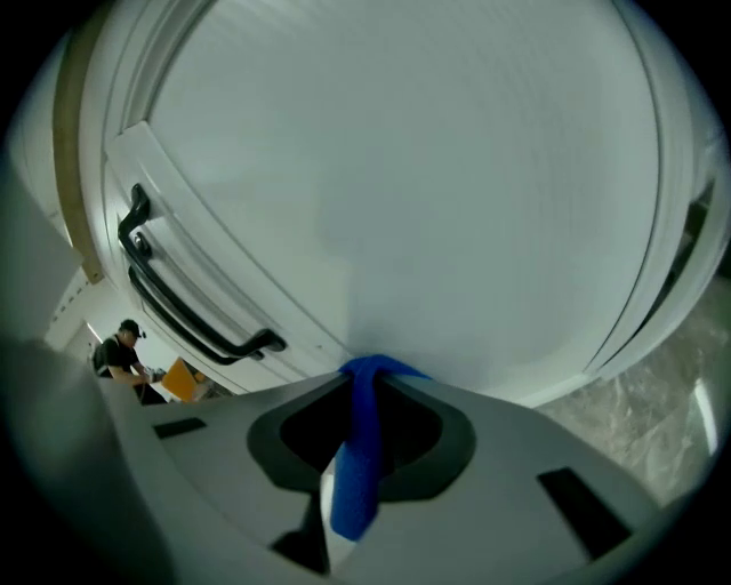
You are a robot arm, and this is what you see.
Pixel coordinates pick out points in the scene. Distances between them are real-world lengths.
Euclidean distance pixel (360,294) to pixel (291,143)	6 cm.
nearest to cam (pixel (394,318)|pixel (328,237))	Pixel (328,237).
Euclidean distance pixel (328,237) to the white cabinet door seen at (434,206)	4 cm.
